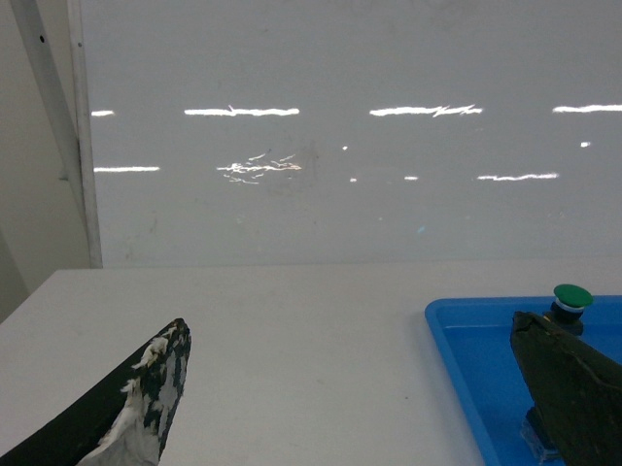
Say whether pixel (108, 88) sits closer to the lens than pixel (565, 373) does. Answer yes or no.
Answer: No.
Tell me the distance from the viewpoint to pixel (347, 294). Roughly is fine.
Answer: Roughly 0.57 m.
From the camera's viewpoint, is pixel (390, 81) closer in than pixel (340, 398)? Answer yes or no.
Answer: No.
How far off is pixel (15, 392) from whoever took this picture? Roughly is fine.
Answer: Roughly 0.42 m.
